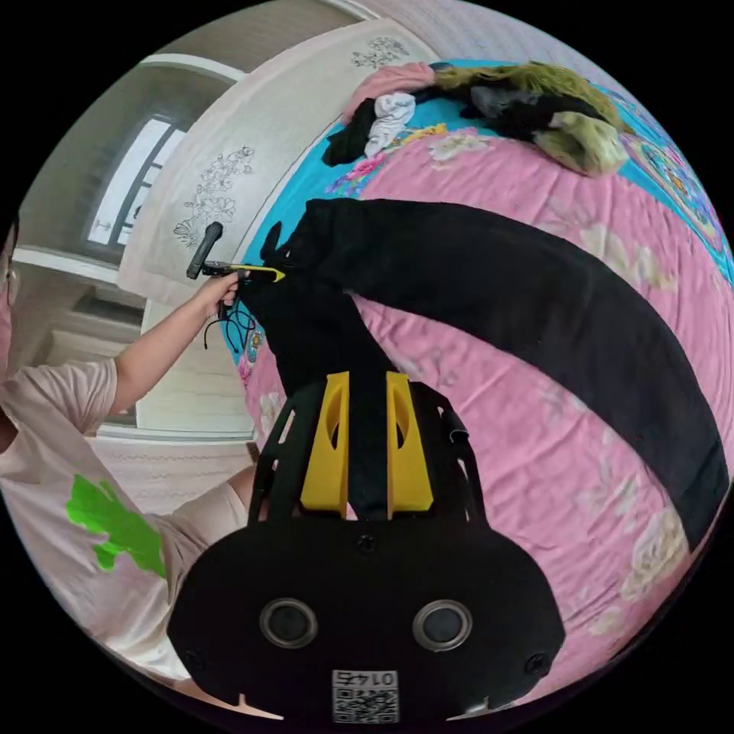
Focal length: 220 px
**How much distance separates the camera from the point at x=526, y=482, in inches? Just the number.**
7.5

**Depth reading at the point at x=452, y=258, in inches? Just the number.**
10.3

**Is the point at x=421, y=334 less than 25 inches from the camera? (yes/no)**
Yes.

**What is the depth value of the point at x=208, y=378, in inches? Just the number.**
50.5

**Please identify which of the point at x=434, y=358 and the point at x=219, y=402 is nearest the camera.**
point at x=434, y=358

